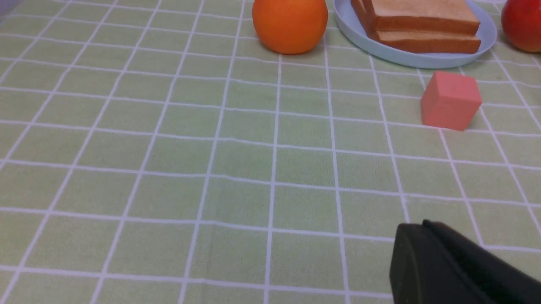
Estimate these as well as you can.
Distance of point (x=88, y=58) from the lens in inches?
14.3 in
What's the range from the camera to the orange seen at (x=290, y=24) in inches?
14.3 in
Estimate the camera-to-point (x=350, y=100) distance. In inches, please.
14.0 in
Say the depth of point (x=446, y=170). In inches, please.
12.0 in
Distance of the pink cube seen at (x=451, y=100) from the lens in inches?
12.5 in
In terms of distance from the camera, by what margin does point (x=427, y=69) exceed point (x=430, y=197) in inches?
4.6 in
